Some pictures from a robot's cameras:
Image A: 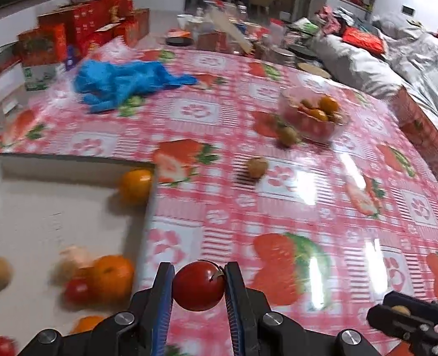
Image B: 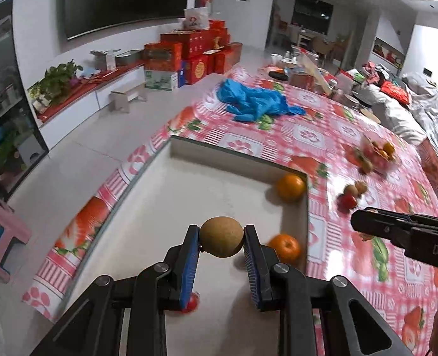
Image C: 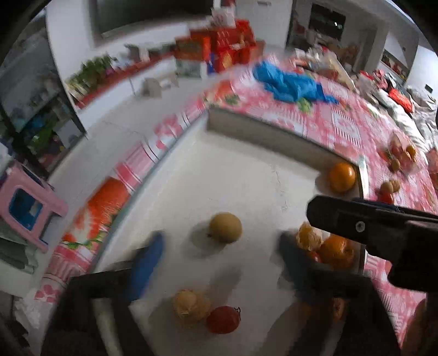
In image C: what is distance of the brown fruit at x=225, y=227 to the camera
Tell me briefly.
The brown fruit at x=225, y=227 sits 12.3 cm from the camera.
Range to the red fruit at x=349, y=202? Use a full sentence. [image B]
Measured from the camera, the red fruit at x=349, y=202 is 25.7 cm away.
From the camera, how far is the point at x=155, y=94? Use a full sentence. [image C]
The photo places the point at x=155, y=94 at a depth of 133.2 cm.
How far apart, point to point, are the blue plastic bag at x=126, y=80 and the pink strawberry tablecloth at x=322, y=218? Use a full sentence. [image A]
The Euclidean distance from the blue plastic bag at x=126, y=80 to the pink strawberry tablecloth at x=322, y=218 measures 35.9 cm.
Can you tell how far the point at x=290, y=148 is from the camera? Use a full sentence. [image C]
The estimated depth of the point at x=290, y=148 from the camera is 19.3 cm.
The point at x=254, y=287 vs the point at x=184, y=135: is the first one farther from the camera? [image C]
No
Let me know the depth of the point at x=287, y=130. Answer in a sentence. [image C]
The camera's distance to the point at x=287, y=130 comes out to 18.2 cm.
